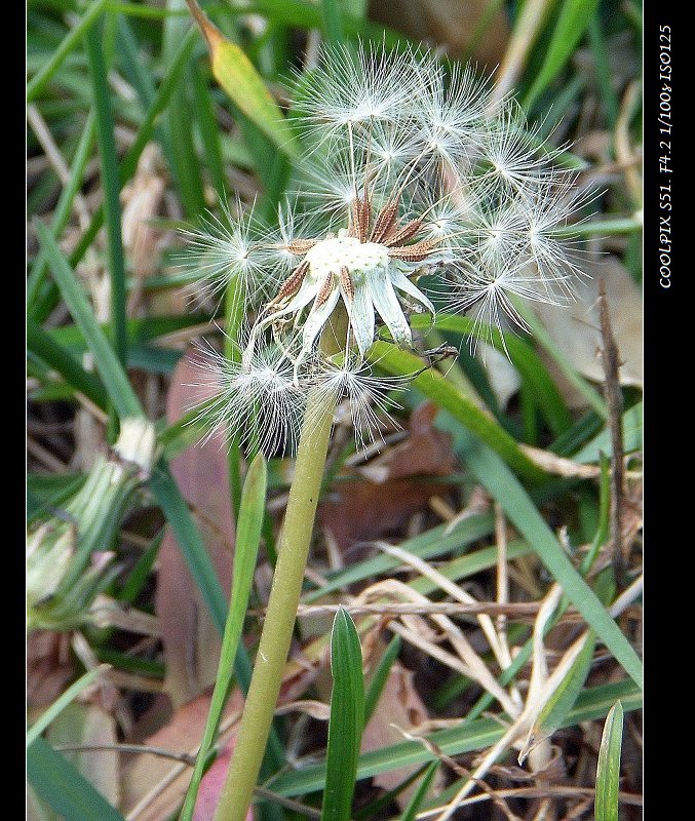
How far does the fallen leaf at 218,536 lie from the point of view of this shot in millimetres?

approx. 175 millimetres

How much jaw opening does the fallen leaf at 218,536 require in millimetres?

approx. 9 millimetres

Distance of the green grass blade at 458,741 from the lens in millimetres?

approx. 158 millimetres

